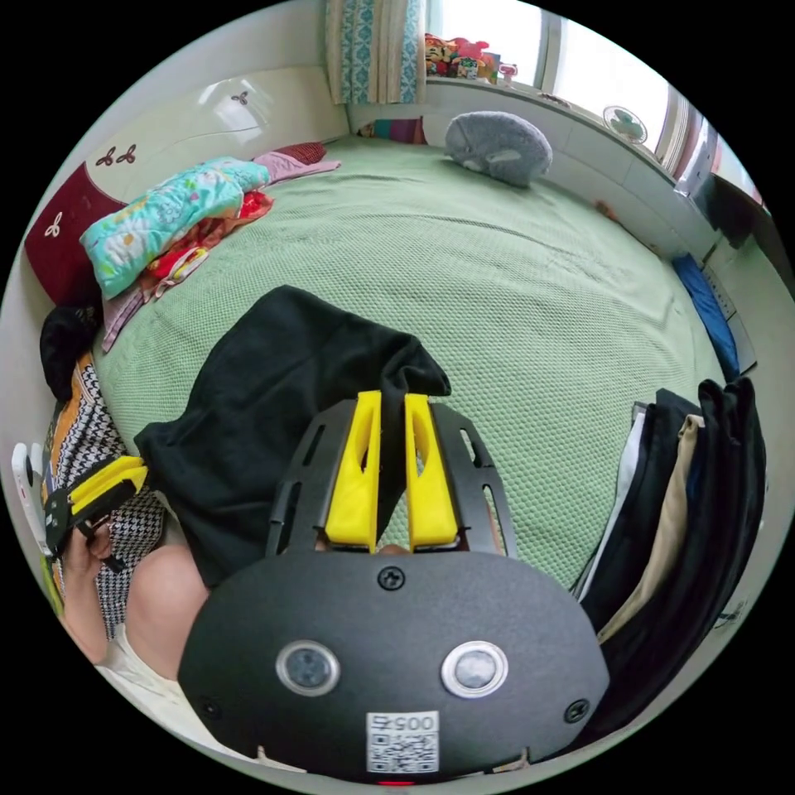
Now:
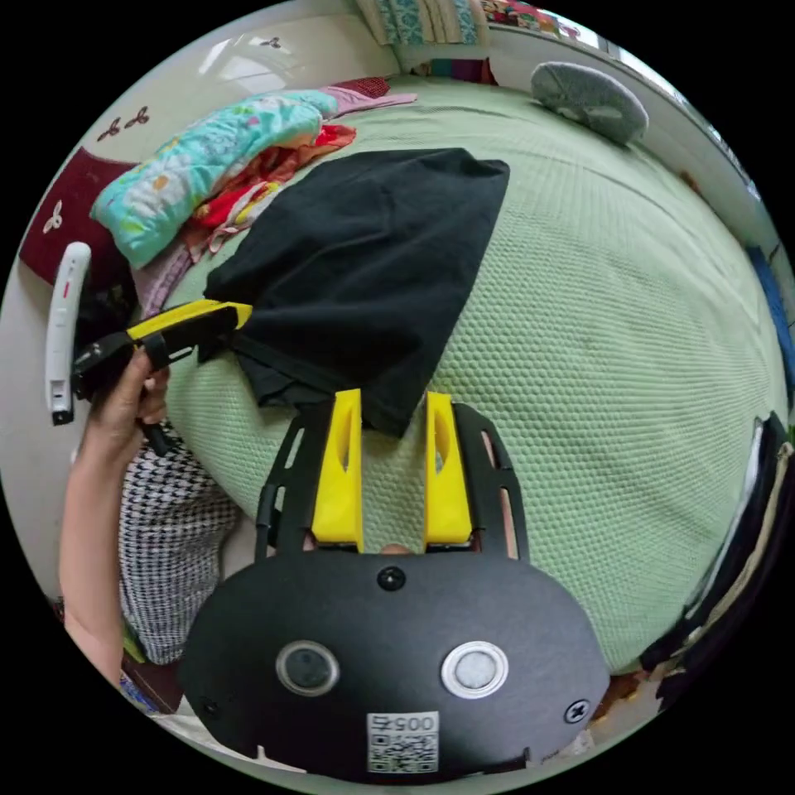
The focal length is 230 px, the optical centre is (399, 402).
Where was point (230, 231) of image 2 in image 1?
[169, 283]
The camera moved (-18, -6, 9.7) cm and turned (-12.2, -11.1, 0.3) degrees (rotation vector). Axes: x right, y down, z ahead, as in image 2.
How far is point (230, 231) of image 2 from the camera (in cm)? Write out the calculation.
Same point in image 1: (169, 283)
Lens distortion: too large to triangulate
Estimated depth ≈ 25.0 cm
